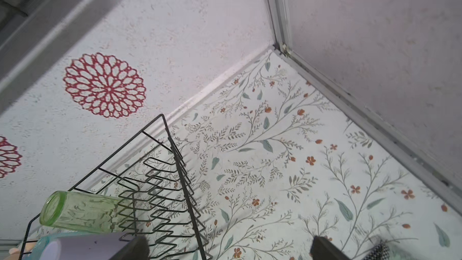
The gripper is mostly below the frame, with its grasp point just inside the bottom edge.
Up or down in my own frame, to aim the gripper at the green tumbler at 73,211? down
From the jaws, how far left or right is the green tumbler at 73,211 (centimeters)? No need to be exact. 30 left
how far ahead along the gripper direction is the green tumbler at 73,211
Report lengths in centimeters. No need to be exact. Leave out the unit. 19
